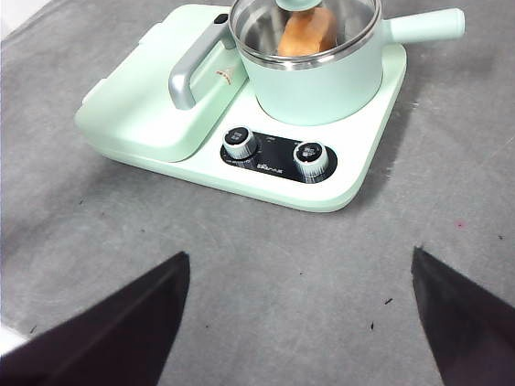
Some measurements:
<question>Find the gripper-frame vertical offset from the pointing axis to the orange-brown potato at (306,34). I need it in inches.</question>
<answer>For the arm to point straight at the orange-brown potato at (306,34), its up/down shift in the gripper's frame is 1.7 inches up.</answer>
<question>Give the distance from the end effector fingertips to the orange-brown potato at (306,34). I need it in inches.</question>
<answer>Right now, the orange-brown potato at (306,34) is 13.3 inches from the gripper tips.</answer>
